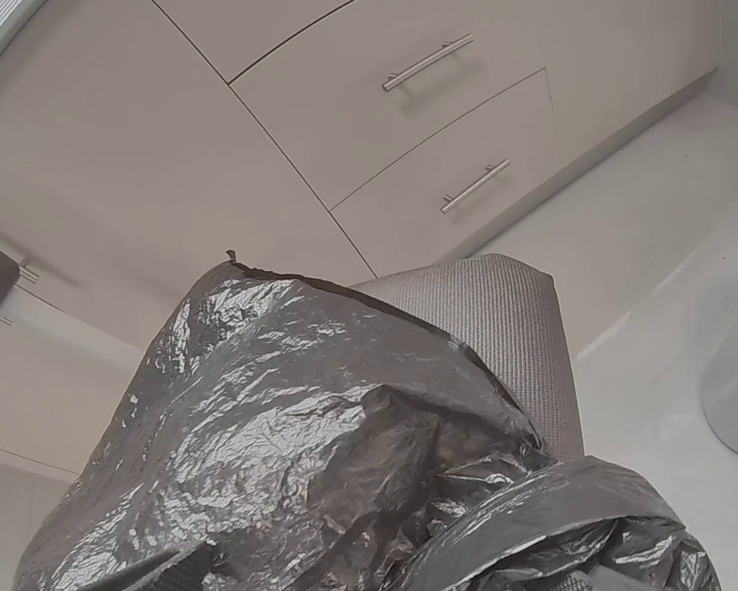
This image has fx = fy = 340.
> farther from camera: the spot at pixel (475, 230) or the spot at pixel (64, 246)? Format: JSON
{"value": "spot at pixel (475, 230)"}
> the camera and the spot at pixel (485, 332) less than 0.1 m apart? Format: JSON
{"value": false}
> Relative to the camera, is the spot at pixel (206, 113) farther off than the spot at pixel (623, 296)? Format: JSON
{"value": false}
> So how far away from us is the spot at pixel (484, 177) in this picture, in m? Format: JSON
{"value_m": 0.602}
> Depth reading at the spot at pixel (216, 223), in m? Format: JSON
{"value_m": 0.455}
